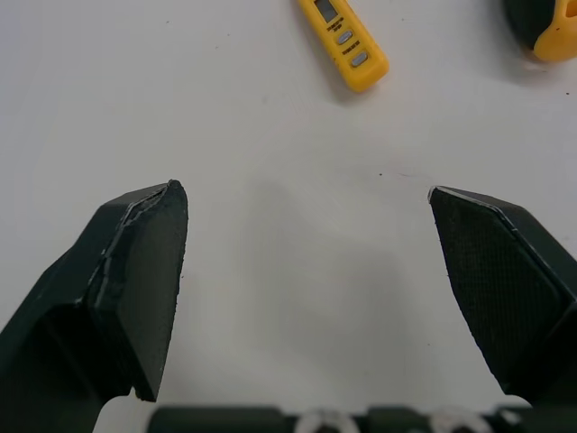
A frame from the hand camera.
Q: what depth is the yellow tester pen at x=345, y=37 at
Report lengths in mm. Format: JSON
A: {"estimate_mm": 161}
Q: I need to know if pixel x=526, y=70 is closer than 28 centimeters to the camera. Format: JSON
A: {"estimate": true}
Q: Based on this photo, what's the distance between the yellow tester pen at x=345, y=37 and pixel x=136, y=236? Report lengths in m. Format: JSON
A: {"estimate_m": 0.140}
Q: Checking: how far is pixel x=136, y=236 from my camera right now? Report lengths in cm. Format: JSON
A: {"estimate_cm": 6.4}
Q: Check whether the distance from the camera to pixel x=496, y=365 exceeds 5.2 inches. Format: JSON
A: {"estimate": false}
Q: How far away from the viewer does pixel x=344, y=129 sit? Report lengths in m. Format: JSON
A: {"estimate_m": 0.152}
